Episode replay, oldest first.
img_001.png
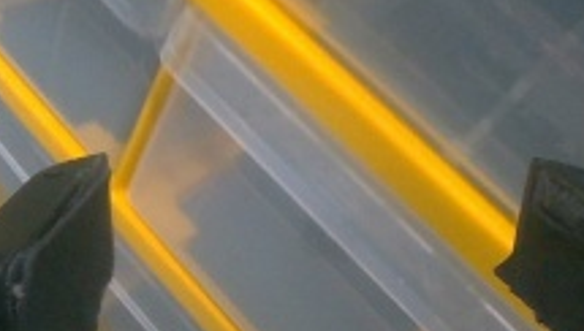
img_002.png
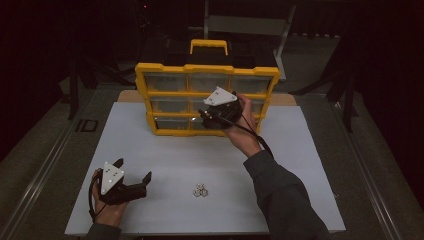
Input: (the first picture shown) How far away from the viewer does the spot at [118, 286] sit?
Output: 209 mm
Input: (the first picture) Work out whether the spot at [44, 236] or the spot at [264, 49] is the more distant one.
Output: the spot at [264, 49]
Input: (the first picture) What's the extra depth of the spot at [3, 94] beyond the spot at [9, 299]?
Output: 155 mm
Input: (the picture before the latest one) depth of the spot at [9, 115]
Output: 221 mm
